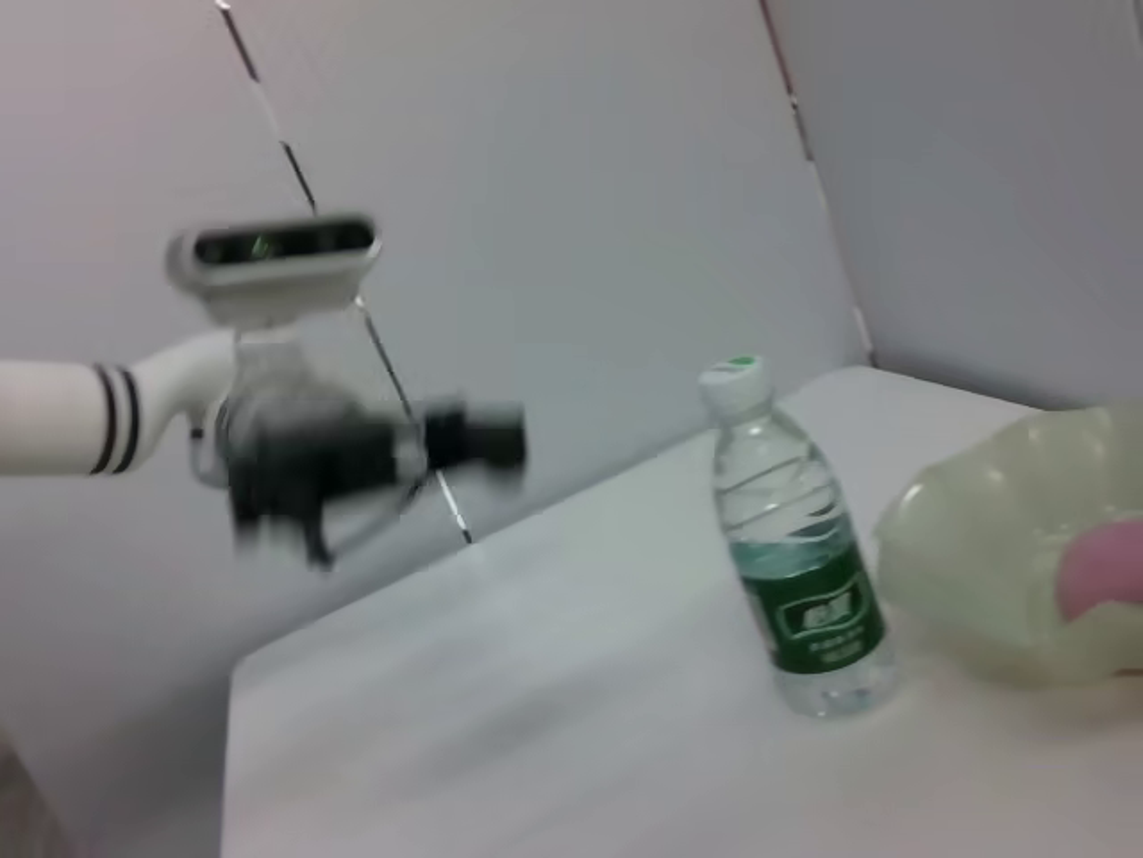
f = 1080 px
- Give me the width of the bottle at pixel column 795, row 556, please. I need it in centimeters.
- 5.9cm
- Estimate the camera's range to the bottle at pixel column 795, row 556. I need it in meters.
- 0.497m
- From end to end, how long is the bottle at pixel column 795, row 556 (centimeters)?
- 18.2cm
